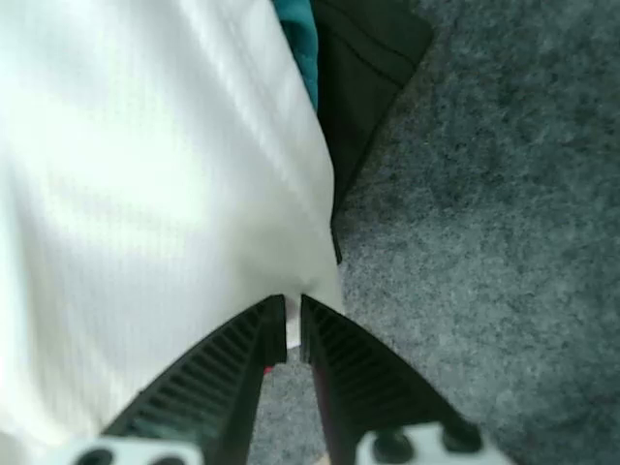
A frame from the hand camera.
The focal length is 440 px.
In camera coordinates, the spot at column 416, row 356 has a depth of 16.4 cm.
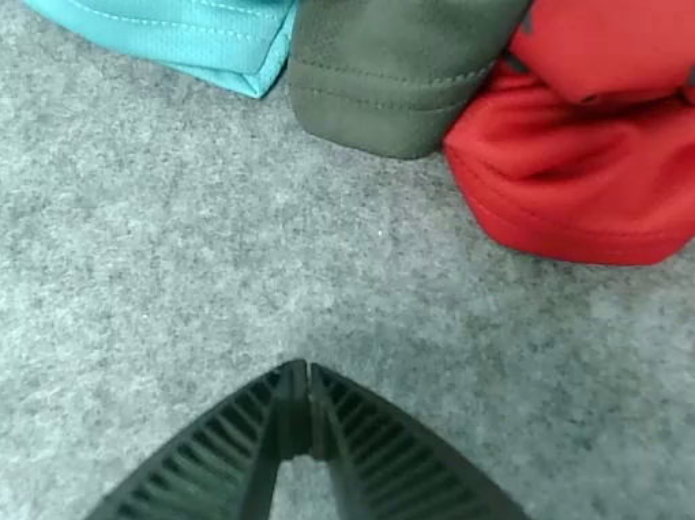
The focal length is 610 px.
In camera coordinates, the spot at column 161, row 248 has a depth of 15.8 cm.
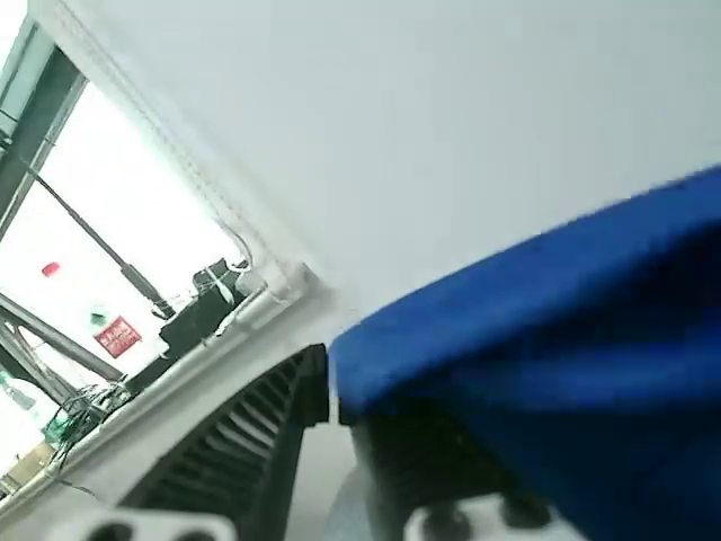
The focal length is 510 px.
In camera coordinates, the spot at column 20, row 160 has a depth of 86.1 cm.
